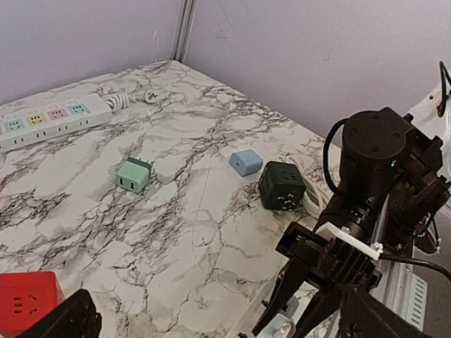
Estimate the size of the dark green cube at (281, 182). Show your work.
True size: about 7.6 cm
Opposite edges: (280, 210), (283, 163)
Size in the image = sqrt((283 - 280)^2 + (210 - 163)^2) = 47 px
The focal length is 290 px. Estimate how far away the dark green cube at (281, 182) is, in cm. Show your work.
Distance from the camera = focal length * true size / size in the image = 290 * 7.6 / 47 = 46.9 cm
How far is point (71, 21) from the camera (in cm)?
55.9
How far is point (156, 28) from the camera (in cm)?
78.8
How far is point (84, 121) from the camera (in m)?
0.494
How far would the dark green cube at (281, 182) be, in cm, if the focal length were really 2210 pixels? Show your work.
Distance from the camera = focal length * true size / size in the image = 2210 * 7.6 / 47 = 357.4 cm
